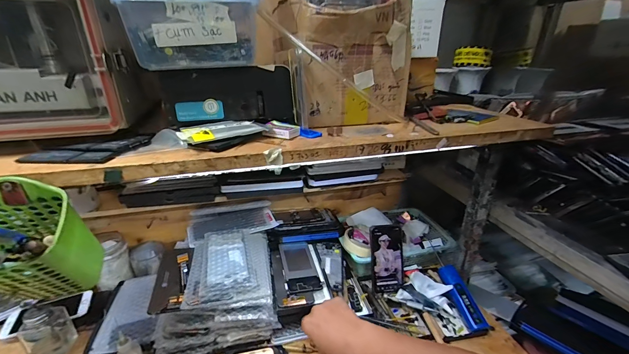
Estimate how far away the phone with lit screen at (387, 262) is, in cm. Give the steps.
Edge pixels: (385, 225), (386, 292)
True span: about 15.2 cm
Apparent span = sqrt((386 - 385)^2 + (292 - 225)^2) = 67 px
Focal length: about 290 px
Depth = focal length * true span / apparent span = 290 * 15.2 / 67 = 65.8 cm
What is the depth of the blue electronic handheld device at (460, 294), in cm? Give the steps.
Edge pixels: (442, 265), (479, 330)
True span: about 15.9 cm
Apparent span = sqrt((479 - 442)^2 + (330 - 265)^2) = 75 px
Depth = focal length * true span / apparent span = 290 * 15.9 / 75 = 61.5 cm
